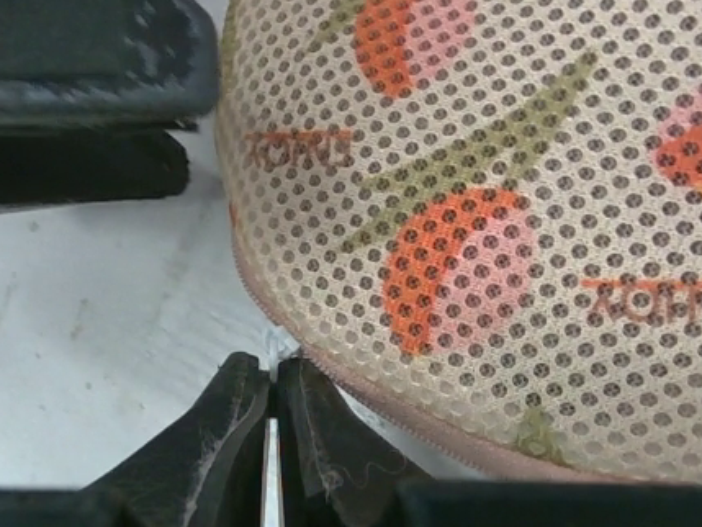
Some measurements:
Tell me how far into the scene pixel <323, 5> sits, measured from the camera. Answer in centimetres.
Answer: about 13.3 cm
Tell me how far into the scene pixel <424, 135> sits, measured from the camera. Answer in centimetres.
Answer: about 11.9 cm
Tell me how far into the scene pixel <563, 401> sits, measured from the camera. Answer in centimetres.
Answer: about 10.6 cm
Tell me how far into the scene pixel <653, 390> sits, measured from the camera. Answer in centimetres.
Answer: about 10.3 cm
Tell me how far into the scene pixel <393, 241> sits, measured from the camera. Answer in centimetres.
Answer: about 11.7 cm
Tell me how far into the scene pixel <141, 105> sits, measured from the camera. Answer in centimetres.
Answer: about 8.2 cm
